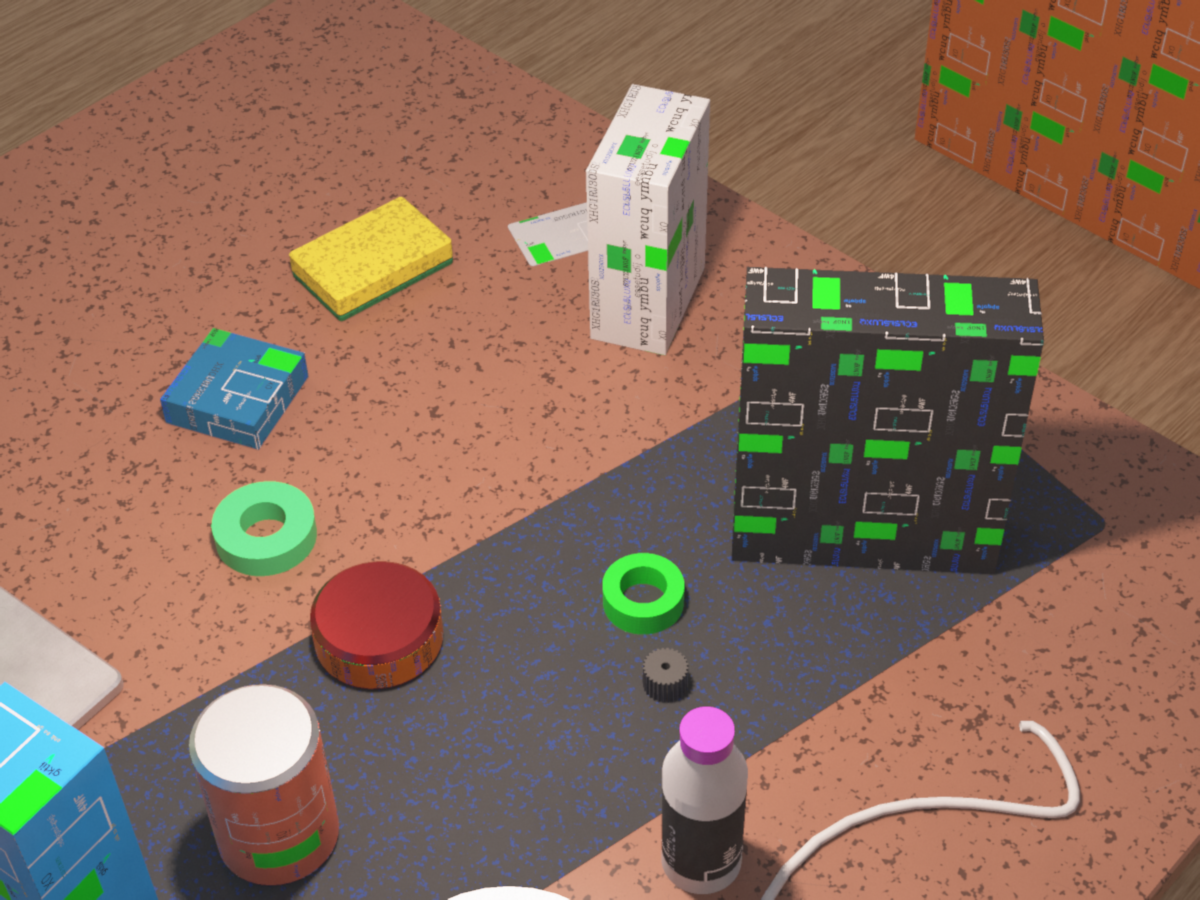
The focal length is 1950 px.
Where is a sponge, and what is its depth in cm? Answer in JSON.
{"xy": [371, 258], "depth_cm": 151.6}
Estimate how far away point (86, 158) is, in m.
1.64
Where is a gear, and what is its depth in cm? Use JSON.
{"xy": [665, 675], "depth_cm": 124.9}
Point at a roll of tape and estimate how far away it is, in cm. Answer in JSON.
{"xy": [267, 548], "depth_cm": 132.7}
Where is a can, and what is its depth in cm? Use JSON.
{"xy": [265, 784], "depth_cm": 109.4}
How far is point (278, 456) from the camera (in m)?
1.41
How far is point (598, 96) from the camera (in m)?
2.79
